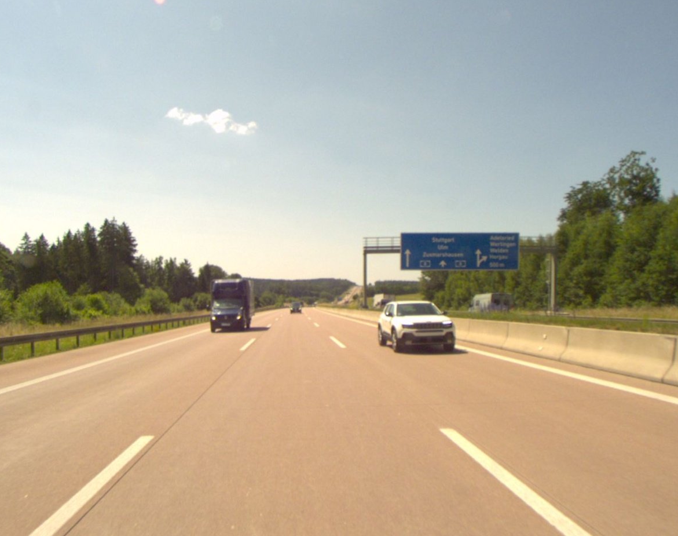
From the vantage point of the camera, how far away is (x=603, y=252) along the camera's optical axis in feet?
236

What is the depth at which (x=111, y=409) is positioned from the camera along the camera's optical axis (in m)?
8.15

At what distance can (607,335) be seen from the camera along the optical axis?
1173 centimetres

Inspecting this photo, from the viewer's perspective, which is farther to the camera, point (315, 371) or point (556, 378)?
point (315, 371)

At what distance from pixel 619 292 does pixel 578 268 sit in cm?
900

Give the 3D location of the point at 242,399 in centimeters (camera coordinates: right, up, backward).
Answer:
(-176, -233, -900)

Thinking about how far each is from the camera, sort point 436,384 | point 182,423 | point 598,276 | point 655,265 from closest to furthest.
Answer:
1. point 182,423
2. point 436,384
3. point 655,265
4. point 598,276

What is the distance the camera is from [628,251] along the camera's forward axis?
6287cm

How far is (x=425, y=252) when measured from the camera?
2280 inches

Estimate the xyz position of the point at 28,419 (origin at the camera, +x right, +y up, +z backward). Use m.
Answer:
(-4.82, -2.33, -7.48)

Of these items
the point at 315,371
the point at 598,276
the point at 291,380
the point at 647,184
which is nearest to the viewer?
the point at 291,380

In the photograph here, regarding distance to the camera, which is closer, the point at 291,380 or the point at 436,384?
the point at 436,384

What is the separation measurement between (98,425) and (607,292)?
7210 centimetres

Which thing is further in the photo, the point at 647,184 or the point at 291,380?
the point at 647,184

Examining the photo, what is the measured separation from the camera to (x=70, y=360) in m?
16.2

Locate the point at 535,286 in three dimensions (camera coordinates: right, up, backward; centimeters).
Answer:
(2860, -312, -8254)

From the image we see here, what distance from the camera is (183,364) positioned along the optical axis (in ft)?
47.9

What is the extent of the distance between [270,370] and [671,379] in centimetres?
815

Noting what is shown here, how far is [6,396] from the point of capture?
31.5ft

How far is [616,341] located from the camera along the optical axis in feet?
36.8

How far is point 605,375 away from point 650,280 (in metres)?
52.4

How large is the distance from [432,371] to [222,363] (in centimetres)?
593

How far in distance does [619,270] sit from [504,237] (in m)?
14.8
